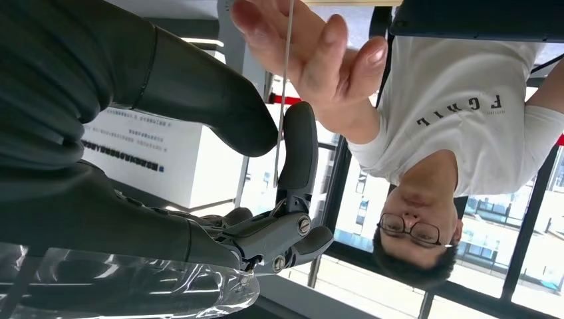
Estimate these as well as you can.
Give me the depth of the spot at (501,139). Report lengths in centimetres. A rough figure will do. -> 63cm
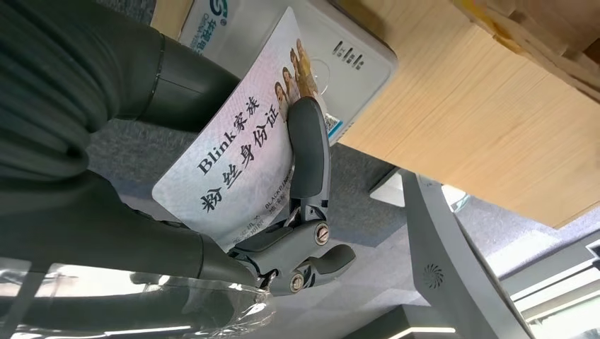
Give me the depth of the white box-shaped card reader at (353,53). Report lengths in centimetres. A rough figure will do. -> 18cm
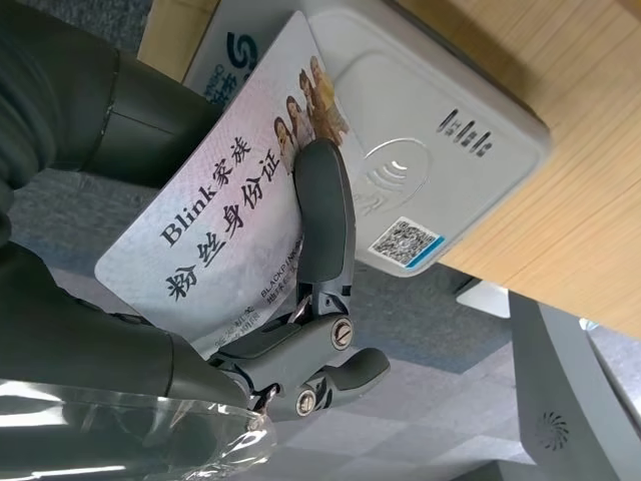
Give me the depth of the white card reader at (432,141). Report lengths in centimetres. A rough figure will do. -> 15cm
